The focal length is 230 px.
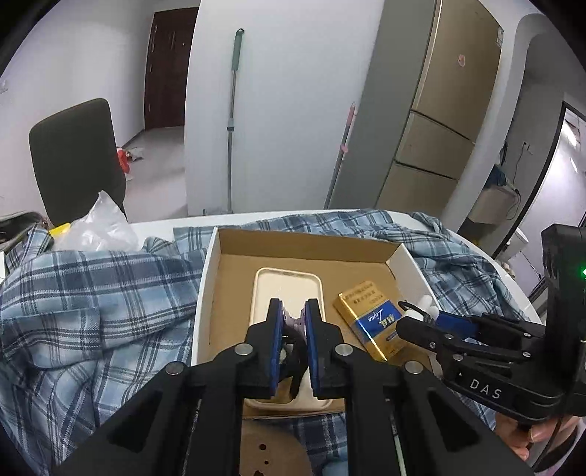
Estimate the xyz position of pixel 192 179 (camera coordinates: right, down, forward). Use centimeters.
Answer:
(-57.8, -33.9, 119.4)

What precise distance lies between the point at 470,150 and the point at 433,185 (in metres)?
0.33

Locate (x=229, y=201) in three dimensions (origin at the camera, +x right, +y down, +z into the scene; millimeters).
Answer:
(-386, -227, 1336)

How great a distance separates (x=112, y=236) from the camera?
201 mm

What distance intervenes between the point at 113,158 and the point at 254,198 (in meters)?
0.87

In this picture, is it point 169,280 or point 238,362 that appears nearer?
point 238,362

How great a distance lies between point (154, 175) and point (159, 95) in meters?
1.97

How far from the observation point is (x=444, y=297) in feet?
0.90

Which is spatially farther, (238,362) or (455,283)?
(455,283)

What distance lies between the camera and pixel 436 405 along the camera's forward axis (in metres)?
0.05

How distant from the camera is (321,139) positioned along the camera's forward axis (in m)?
1.22

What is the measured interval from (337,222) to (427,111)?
2.583 ft

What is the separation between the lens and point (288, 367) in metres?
0.11

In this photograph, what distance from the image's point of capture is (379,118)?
0.95 m

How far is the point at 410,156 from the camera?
863 mm

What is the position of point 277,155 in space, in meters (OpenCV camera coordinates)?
(-0.087, -0.470, 1.228)

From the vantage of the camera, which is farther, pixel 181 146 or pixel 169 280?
pixel 181 146

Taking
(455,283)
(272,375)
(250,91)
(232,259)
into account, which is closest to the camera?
(272,375)

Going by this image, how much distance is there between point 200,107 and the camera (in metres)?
0.94

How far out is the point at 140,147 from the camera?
2366 millimetres

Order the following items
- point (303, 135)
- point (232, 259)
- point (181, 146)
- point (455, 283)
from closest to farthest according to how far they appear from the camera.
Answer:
1. point (232, 259)
2. point (455, 283)
3. point (303, 135)
4. point (181, 146)

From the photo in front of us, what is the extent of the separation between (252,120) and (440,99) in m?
0.92

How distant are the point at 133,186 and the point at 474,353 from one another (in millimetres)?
2280
